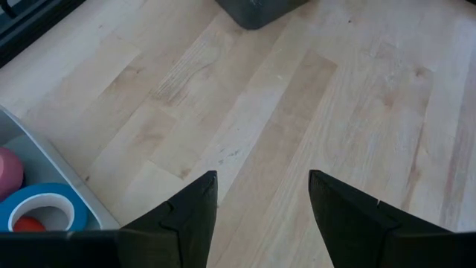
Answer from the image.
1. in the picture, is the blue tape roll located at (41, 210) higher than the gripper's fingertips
no
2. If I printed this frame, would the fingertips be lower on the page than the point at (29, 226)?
no
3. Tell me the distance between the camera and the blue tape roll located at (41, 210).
223 mm
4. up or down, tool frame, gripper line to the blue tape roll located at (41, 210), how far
down 85 mm
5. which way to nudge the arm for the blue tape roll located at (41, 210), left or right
left
